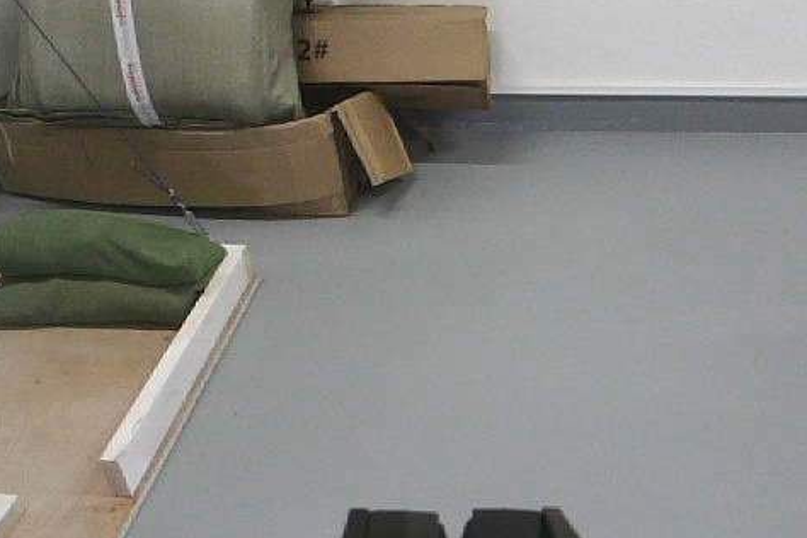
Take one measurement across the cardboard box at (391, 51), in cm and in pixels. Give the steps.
Physical span: about 26.1 cm
Endpoints: (391, 5), (391, 103)
Span in pixels = 103 - 5 = 98 px
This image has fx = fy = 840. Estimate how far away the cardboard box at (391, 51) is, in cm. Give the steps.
Distance from the camera = focal length * physical span / span in pixels = 840 * 26.1 / 98 = 223.7 cm
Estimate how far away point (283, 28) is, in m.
1.995
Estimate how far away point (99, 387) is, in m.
1.588
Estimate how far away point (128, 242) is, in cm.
166.2
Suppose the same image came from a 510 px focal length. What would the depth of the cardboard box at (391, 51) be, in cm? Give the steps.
Distance from the camera = focal length * physical span / span in pixels = 510 * 26.1 / 98 = 135.8 cm
